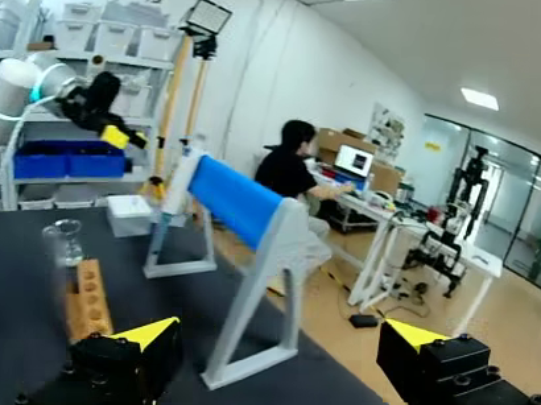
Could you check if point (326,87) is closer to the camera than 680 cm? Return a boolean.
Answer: True
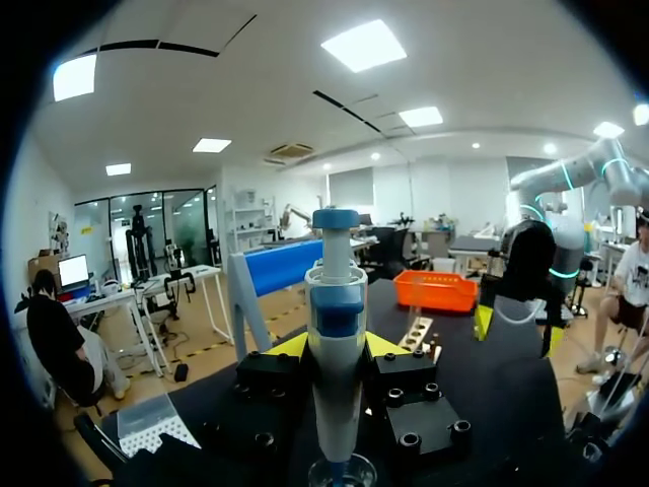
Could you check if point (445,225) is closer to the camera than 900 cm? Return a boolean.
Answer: True
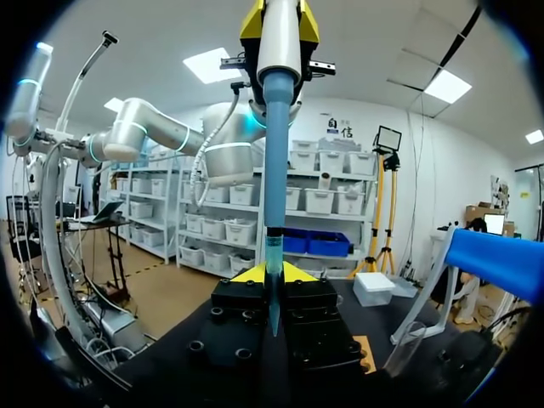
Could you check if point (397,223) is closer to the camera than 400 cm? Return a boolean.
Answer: True
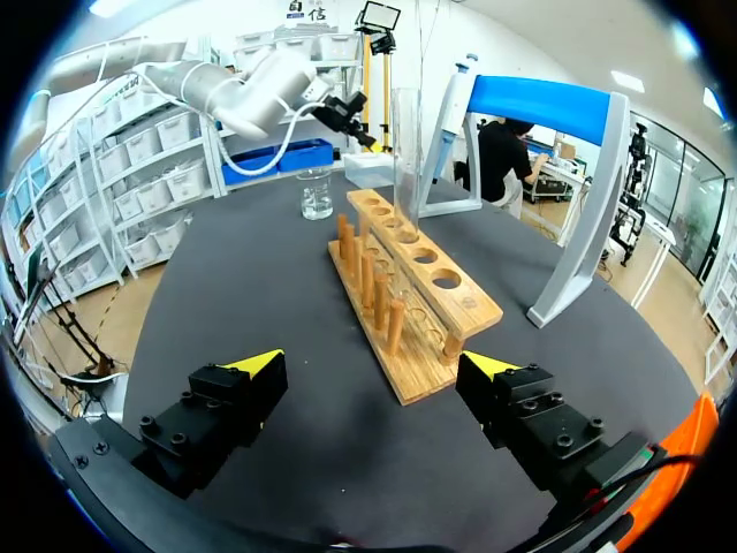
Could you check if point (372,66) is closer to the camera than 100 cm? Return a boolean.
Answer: False
